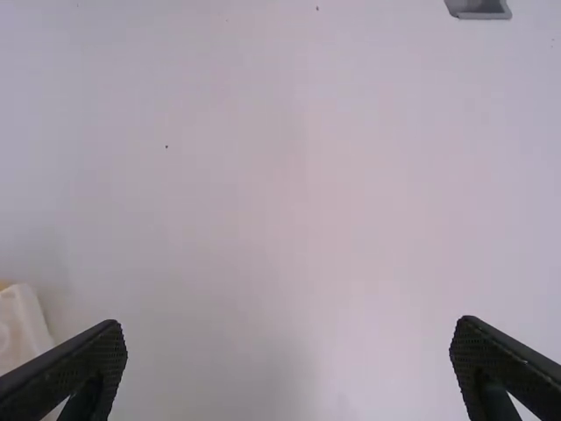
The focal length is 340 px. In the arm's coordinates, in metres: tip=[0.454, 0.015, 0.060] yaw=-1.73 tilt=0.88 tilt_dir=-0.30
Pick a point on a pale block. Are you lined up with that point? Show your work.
Pale block: at (19, 324)
Where the gripper would land if lowered straight down: (259, 350)
Error right in the image ≈ -0.103 m
Error up in the image ≈ 0.009 m
Image right, in the arm's axes = (cos(yaw), sin(yaw)) = (cos(-1.73), sin(-1.73)) = (-0.159, -0.987)
Image up, in the arm's axes = (-sin(yaw), cos(yaw)) = (0.987, -0.159)
Move = error right * image right + error up * image up = -0.103 * (-0.159, -0.987) + 0.009 * (0.987, -0.159) = (0.025, 0.100) m
Goal = tip + move = (0.454, 0.015) + (0.025, 0.100) = (0.479, 0.115) m
Distance to move = sqrt(0.025^2 + 0.100^2) = 0.103 m
Lined up (within 0.02 m)? 0.103 >= 0.02, so no
